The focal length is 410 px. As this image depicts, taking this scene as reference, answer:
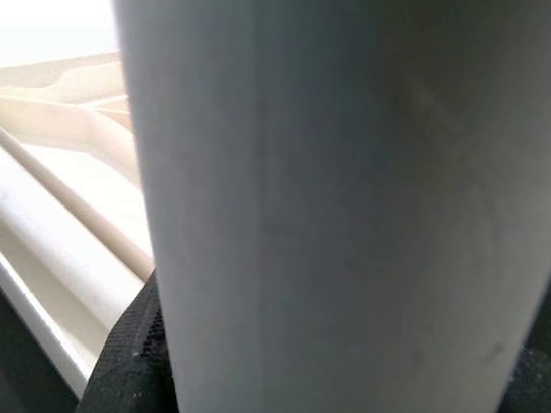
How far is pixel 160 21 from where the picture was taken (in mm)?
51

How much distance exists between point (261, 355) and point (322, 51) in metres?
0.044

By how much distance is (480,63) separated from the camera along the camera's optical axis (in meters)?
0.048

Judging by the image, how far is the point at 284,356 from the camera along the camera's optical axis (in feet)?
0.202

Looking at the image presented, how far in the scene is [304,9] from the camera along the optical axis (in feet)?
0.152

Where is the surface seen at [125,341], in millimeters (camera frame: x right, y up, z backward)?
(-25, -22, -67)

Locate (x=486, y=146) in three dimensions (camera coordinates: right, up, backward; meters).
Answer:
(0.026, 0.007, -0.051)

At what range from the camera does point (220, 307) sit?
6.1 cm

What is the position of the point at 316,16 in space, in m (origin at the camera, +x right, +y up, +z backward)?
(0.005, 0.022, -0.046)

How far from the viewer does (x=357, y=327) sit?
5.8 cm

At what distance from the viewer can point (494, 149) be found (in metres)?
0.051

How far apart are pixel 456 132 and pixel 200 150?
3.3 cm

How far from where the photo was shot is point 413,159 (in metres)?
0.050

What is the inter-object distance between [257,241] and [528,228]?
37 millimetres

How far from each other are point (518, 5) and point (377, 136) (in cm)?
2.2

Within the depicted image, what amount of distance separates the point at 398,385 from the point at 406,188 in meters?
0.031

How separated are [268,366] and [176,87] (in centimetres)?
4.3

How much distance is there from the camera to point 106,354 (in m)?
0.066
